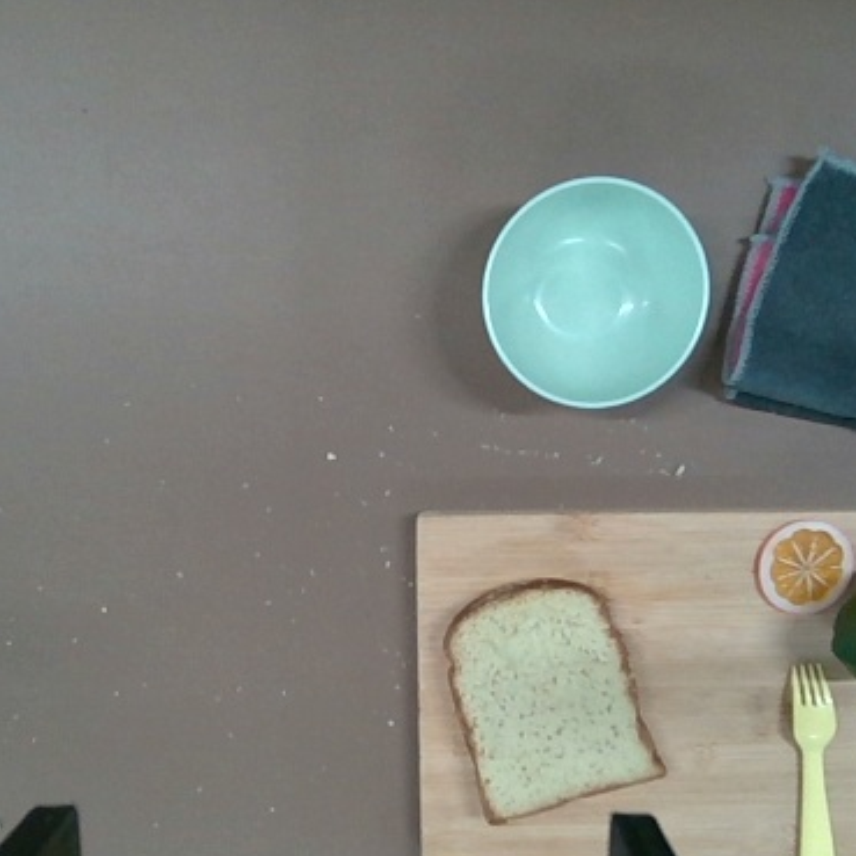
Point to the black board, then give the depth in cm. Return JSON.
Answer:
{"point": null, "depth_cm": null}
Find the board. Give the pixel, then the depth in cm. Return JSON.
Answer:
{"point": [685, 690], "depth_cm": 56}
